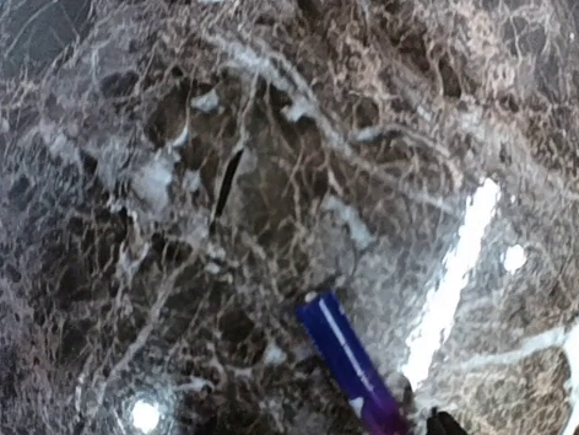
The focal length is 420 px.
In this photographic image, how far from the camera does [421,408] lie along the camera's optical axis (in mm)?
101

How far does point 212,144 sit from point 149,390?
0.064 m

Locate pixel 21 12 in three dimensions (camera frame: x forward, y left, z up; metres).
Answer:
(0.101, 0.083, 0.061)

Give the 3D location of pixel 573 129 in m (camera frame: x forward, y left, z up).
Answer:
(0.109, -0.088, 0.027)

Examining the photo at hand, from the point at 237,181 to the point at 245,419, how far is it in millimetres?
60

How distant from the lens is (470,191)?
0.105 m

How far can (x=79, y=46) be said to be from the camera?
10.2 centimetres

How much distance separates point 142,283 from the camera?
9.9 cm

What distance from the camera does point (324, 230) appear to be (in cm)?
10.3

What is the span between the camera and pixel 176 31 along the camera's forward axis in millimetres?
103

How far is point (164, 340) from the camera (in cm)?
9.9

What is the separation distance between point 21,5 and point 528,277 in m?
0.172

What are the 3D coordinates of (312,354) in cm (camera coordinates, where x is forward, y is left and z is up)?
(10.1, -0.5, -3.4)

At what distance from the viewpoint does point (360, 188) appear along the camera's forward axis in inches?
4.08

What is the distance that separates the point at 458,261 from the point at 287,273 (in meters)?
0.045

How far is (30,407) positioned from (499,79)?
0.539ft

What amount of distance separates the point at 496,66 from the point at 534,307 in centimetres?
7.1

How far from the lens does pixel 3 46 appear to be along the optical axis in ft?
0.328
